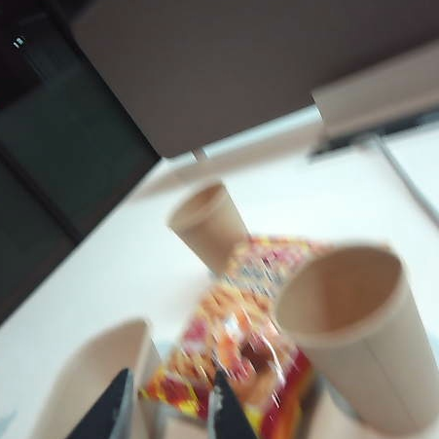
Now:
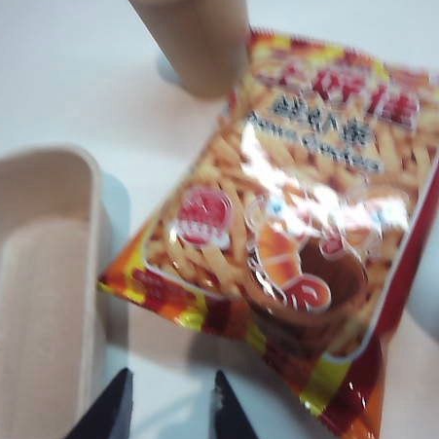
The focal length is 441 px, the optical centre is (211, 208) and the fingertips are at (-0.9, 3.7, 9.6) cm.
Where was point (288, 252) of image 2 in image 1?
[233, 348]
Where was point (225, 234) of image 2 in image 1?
[203, 344]
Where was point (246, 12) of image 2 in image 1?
[243, 226]
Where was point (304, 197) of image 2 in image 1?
[246, 317]
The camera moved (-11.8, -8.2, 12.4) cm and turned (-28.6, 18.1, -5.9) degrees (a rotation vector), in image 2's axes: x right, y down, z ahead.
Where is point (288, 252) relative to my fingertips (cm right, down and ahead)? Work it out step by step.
Match in image 1: (233, 348)
Lens distortion: small
Without the rotation = (233, 348) rotated by (28.6, -18.1, 5.9) degrees = (86, 116)
Shift in x = 86 - 288 = -202 px
Pixels from centre = 86 - 211 = -125 px
Depth = (focal length * move right - pixels from centre * move ahead) / shift = (441 * (-11.8) - (-125) * 12.4) / (-202) = (-5203.8 - (-1550)) / (-202) = -3653.8 / (-202) = 18.1 cm
Right of the camera = (x - centre x) * depth / focal length = (288 - 211) * 18.1 / 441 = 3.2 cm
Down from the camera = (y - centre y) * depth / focal length = (252 - 208) * 18.1 / 441 = 1.8 cm
Offset = (right, down, depth) - fingertips = (3.2, 1.8, 18.1) - (-0.9, 3.7, 9.6) = (4.1, -1.9, 8.5) cm
Would closing now pinch that exact spot? no
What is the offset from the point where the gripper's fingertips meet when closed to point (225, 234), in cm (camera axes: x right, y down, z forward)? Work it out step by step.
Match in image 1: (203, 344)
Lens distortion: small
Without the rotation = (203, 344) rotated by (28.6, -18.1, 5.9) degrees = (54, 109)
Shift in x = 54 - 225 = -171 px
Pixels from centre = 54 - 211 = -157 px
Depth = (focal length * move right - pixels from centre * move ahead) / shift = (441 * (-11.8) - (-157) * 12.4) / (-171) = (-5203.8 - (-1946.8)) / (-171) = -3257 / (-171) = 19.0 cm
Right of the camera = (x - centre x) * depth / focal length = (225 - 211) * 19.0 / 441 = 0.6 cm
Down from the camera = (y - centre y) * depth / focal length = (234 - 208) * 19.0 / 441 = 1.1 cm
Offset = (right, down, depth) - fingertips = (0.6, 1.1, 19.0) - (-0.9, 3.7, 9.6) = (1.5, -2.6, 9.4) cm
Would closing now pinch that exact spot? no
